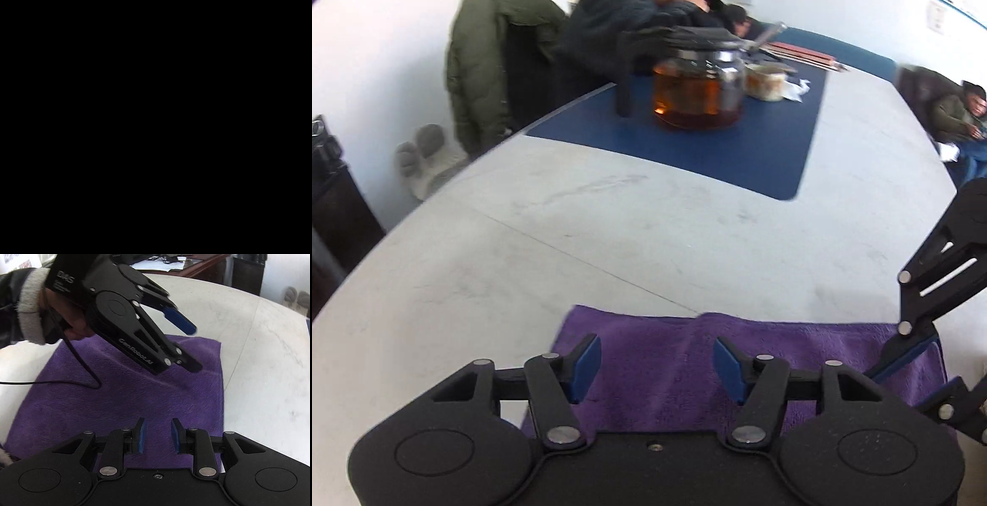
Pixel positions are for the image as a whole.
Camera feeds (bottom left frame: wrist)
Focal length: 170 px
depth check: the purple towel at x=110, y=410 vs the surface at x=31, y=364, which is farther
the surface at x=31, y=364
depth check: the surface at x=104, y=428 vs the surface at x=272, y=259, which is farther
the surface at x=272, y=259
depth check: the surface at x=290, y=444 vs the surface at x=219, y=371, which is farther
the surface at x=219, y=371
